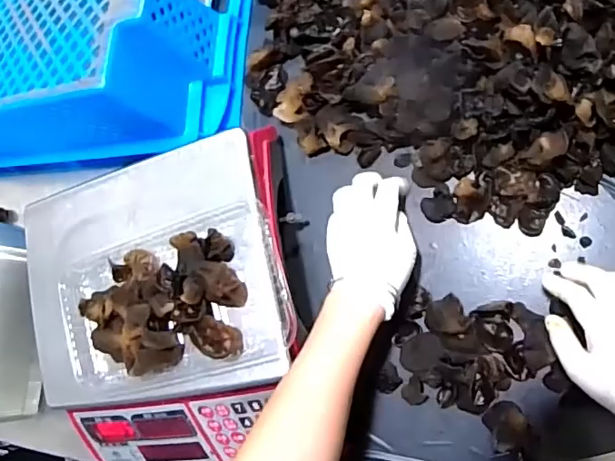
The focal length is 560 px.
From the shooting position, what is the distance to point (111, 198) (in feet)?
1.73

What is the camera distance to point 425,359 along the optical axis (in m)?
0.47

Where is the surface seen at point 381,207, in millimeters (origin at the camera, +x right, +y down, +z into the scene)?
(65, -20, 489)

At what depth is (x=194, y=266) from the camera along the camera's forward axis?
45.4 cm

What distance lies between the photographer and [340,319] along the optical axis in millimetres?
438

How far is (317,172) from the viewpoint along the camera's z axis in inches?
22.31

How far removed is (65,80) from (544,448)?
57.2cm

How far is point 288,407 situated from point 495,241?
240mm

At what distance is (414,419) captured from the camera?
0.50 metres

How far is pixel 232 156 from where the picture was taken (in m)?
0.48

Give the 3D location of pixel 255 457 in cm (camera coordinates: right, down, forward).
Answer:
(-4.3, 16.5, 38.3)

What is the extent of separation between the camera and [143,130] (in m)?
0.60

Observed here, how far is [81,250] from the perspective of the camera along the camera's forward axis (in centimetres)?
53.1

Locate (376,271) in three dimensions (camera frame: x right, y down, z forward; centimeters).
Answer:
(5.6, 3.4, 45.8)

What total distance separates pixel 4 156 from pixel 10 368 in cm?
29.4

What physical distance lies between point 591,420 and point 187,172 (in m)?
0.43
